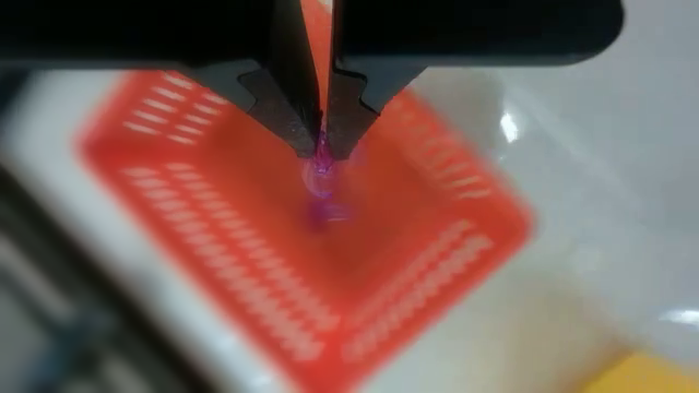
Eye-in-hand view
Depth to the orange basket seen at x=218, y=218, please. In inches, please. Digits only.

7

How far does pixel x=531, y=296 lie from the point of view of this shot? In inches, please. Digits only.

7

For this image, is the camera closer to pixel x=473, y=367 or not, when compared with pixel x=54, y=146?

yes

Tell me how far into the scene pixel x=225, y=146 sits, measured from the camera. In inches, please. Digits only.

8

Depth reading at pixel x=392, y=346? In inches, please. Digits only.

5

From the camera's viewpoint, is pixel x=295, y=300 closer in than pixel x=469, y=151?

no

